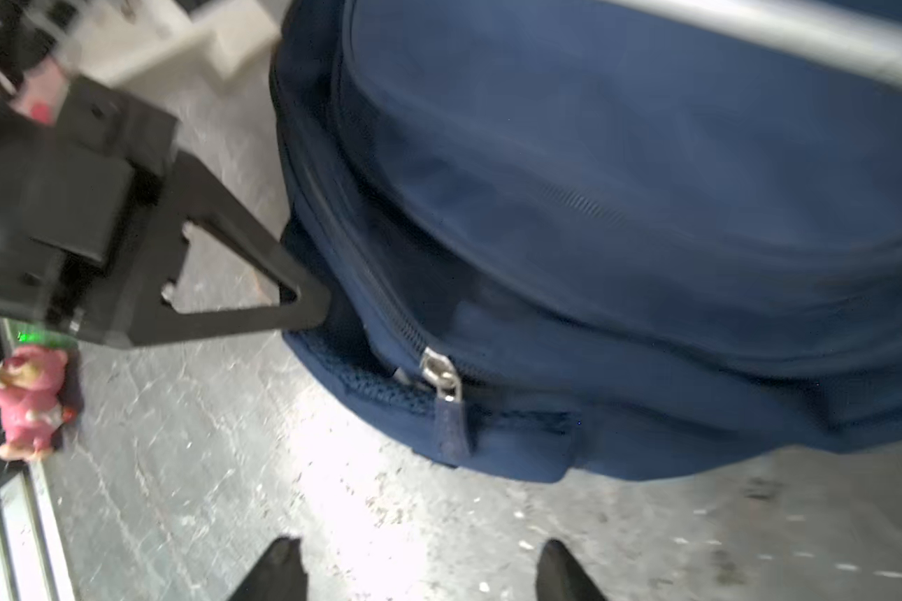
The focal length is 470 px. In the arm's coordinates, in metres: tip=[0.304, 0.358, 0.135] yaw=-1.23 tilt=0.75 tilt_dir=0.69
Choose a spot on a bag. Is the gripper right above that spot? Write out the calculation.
Bag: pixel (701, 143)
Going straight down, the gripper lands at: (503, 470)
Offset right in the picture ≈ 0.073 m
Offset up in the picture ≈ 0.098 m
Picture right, in the arm's axes = (cos(yaw), sin(yaw)) = (cos(-1.23), sin(-1.23)) = (0.334, -0.942)
Picture up, in the arm's axes = (-sin(yaw), cos(yaw)) = (0.942, 0.334)
Move = offset right × picture right + offset up × picture up = 0.073 × (0.334, -0.942) + 0.098 × (0.942, 0.334) = (0.117, -0.036) m
New position = tip + move = (0.304, 0.358) + (0.117, -0.036) = (0.421, 0.322) m
Length of the move = √(0.117² + (-0.036)²) = 0.122 m
Lined up (within 0.02 m)? 0.122 ≥ 0.02, so no
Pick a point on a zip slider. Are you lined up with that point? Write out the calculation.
Zip slider: pixel (435, 365)
Going straight down, the gripper lands at: (503, 470)
Offset right in the picture ≈ -0.010 m
Offset up in the picture ≈ 0.040 m
Picture right, in the arm's axes = (cos(yaw), sin(yaw)) = (cos(-1.23), sin(-1.23)) = (0.334, -0.942)
Picture up, in the arm's axes = (-sin(yaw), cos(yaw)) = (0.942, 0.334)
Move = offset right × picture right + offset up × picture up = -0.010 × (0.334, -0.942) + 0.040 × (0.942, 0.334) = (0.034, 0.023) m
New position = tip + move = (0.304, 0.358) + (0.034, 0.023) = (0.338, 0.381) m
Length of the move = √(0.034² + 0.023²) = 0.041 m
Lined up (within 0.02 m)? 0.041 ≥ 0.02, so no
